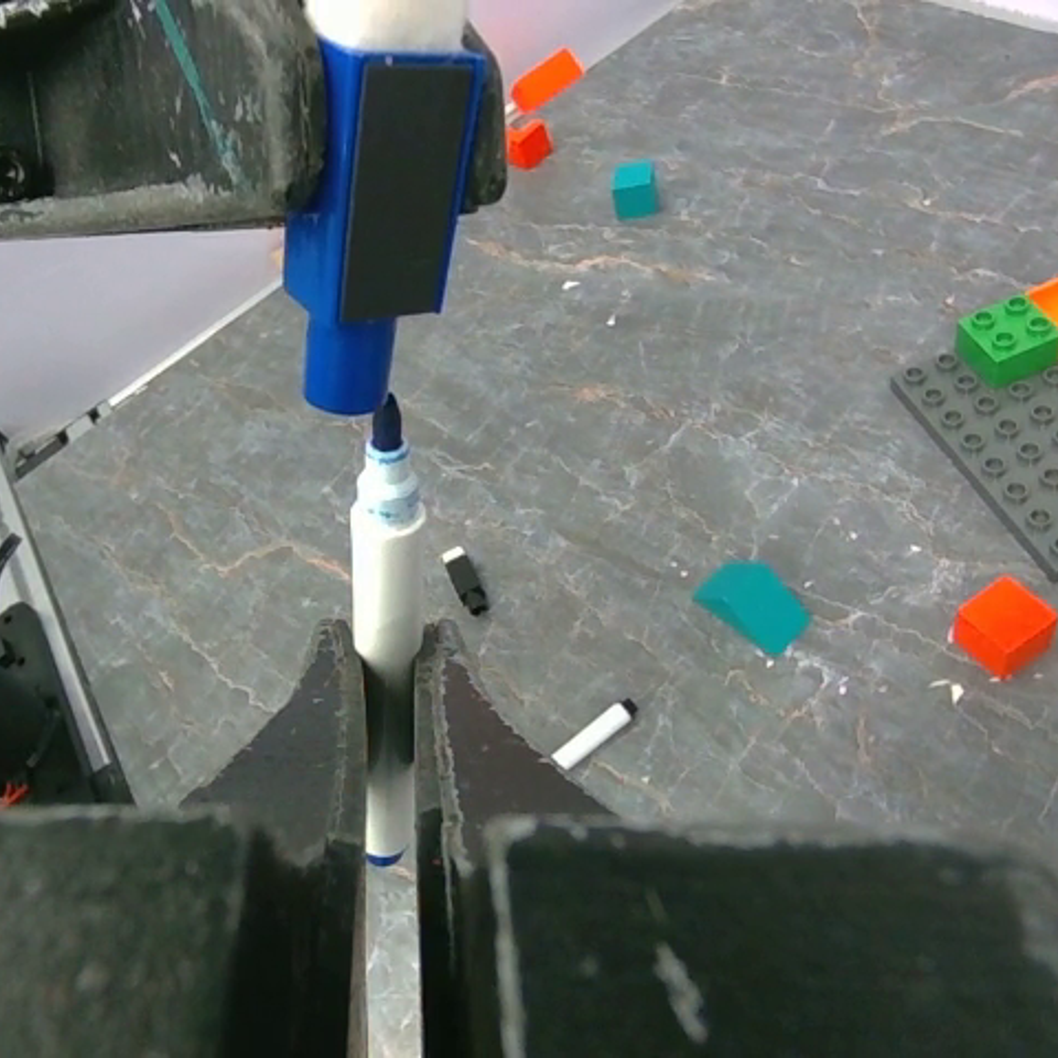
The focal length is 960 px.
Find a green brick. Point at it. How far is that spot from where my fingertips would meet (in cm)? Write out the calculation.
Where the fingertips would meet: pixel (397, 639), depth ≈ 15.0 cm
Green brick: pixel (1006, 331), depth ≈ 42.9 cm
Ahead = object depth - fingertip depth = 42.9 - 15.0 = 27.9 cm
Right of the fingertips ≈ 27.4 cm
Down from the fingertips ≈ -10.8 cm
Total distance = √(ahead² + right² + down²) = √(27.9² + 27.4² + (-10.8)²) = 40.6 cm
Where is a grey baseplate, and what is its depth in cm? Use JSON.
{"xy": [1052, 439], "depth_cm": 41.7}
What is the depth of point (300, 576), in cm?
54.2
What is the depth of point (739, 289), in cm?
54.7
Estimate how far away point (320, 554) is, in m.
0.547
